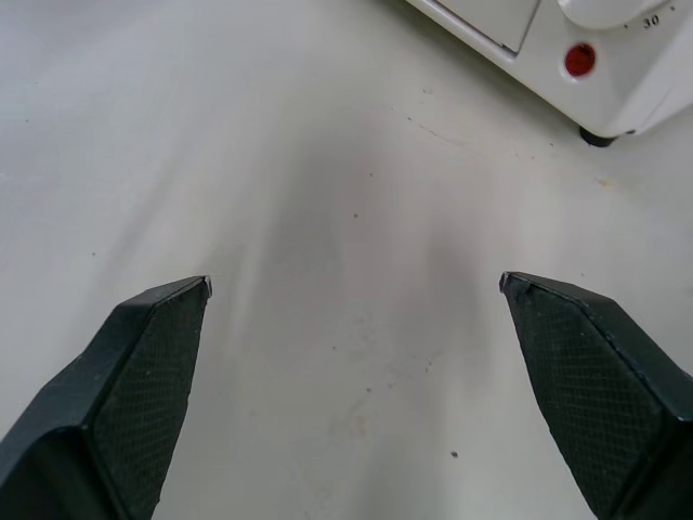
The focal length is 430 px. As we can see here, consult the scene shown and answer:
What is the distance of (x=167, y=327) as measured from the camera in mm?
77

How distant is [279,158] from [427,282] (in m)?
0.072

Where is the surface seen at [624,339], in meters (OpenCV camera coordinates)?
(0.044, 0.012, 0.065)

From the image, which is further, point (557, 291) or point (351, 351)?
point (351, 351)

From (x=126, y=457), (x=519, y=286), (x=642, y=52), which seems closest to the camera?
(x=126, y=457)

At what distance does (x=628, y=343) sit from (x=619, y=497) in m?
0.022

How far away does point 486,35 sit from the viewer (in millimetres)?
165

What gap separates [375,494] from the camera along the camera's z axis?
109mm

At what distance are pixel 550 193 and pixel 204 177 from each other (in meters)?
0.131

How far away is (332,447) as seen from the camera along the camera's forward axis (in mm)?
114

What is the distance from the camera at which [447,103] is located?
0.185 m

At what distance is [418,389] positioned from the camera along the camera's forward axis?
0.122 metres

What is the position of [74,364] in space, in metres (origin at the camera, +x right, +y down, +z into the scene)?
(-0.039, 0.015, 0.062)

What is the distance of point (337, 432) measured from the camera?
0.116m

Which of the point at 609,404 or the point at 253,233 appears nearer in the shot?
the point at 609,404

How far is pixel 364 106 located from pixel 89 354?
0.150 m

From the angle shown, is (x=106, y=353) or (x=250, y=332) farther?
(x=250, y=332)

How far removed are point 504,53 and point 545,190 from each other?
0.055m

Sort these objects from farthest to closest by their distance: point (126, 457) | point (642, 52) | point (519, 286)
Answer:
point (642, 52) > point (519, 286) > point (126, 457)

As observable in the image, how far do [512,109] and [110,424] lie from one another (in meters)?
0.187

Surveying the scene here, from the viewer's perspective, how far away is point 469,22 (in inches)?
6.54

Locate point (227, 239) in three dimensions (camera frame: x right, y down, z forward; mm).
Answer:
(-38, -7, 143)

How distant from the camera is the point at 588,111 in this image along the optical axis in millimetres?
152
